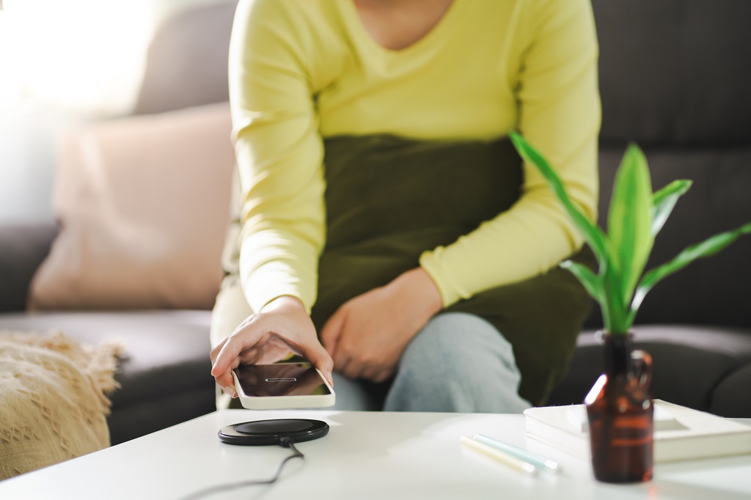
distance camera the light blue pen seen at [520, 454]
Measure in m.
around 0.95 m
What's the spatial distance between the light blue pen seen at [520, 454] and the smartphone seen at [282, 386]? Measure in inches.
around 10 in
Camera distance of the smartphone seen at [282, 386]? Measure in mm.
around 1113 mm
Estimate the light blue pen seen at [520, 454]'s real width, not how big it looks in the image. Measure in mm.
around 8 mm
